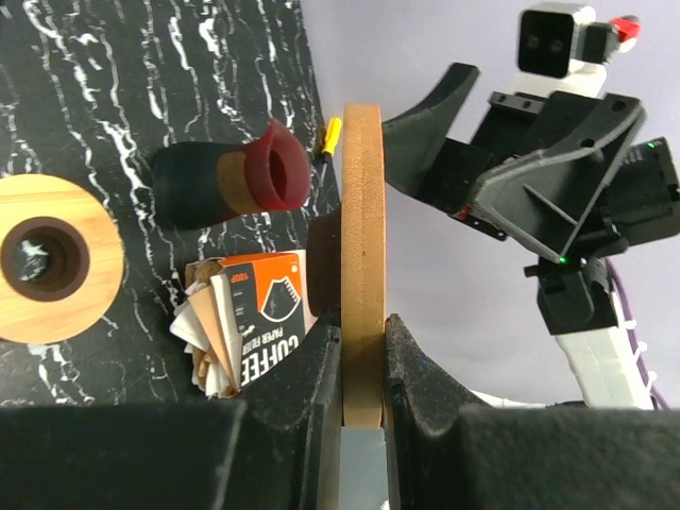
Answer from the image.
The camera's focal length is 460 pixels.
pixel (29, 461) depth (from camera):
0.032 metres.
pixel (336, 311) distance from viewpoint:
0.134 metres.
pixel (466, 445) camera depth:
0.031 metres.
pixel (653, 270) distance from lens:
0.662 metres.
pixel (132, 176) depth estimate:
0.435 metres.
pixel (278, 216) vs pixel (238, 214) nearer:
Pixel (238, 214).
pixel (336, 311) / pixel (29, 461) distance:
0.104 metres.
